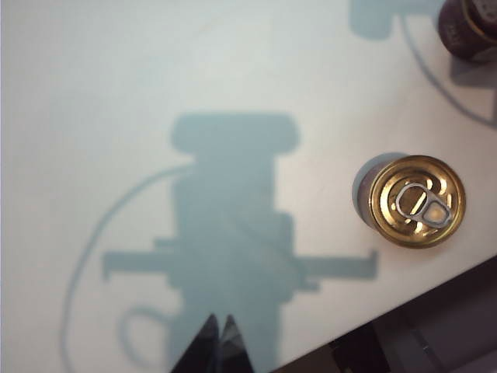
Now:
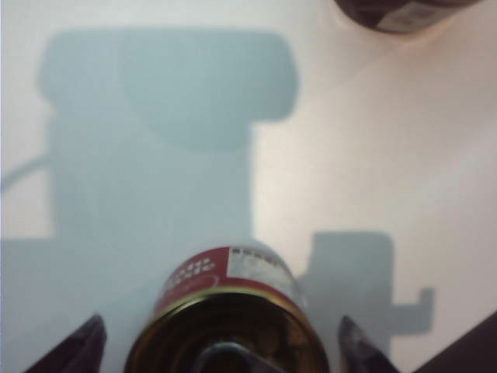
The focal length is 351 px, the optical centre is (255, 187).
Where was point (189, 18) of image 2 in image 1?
[399, 44]
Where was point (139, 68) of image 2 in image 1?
[371, 65]
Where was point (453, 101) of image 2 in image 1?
out of view
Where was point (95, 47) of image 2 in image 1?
[352, 53]
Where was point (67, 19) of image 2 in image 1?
[342, 40]
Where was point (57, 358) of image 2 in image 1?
on the gripper
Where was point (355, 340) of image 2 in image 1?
on the gripper
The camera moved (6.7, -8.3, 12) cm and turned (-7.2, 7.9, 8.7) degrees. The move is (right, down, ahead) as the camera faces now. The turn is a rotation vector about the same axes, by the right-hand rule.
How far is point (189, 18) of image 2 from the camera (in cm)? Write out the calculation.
Same point in image 1: (399, 44)
Lens distortion: small
With the camera's turn undone = (399, 44) rotated by (7.2, -7.9, -8.7) degrees = (326, -20)
Disparity in x = 326 - 189 = 137 px
Pixels from centre = 326 - 255 = 71 px
Depth = (focal length × move right - pixels from centre × move ahead) / disparity = (351 × 6.7 - 71 × 12) / 137 = (2351.7 - 852) / 137 = 1499.7 / 137 = 10.9 cm
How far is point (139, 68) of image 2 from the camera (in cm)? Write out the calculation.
Same point in image 1: (371, 65)
Lens distortion: small
With the camera's turn undone = (371, 65) rotated by (7.2, -7.9, -8.7) degrees = (301, 5)
Disparity in x = 301 - 139 = 162 px
Pixels from centre = 301 - 255 = 46 px
Depth = (focal length × move right - pixels from centre × move ahead) / disparity = (351 × 6.7 - 46 × 12) / 162 = (2351.7 - 552) / 162 = 1799.7 / 162 = 11.1 cm
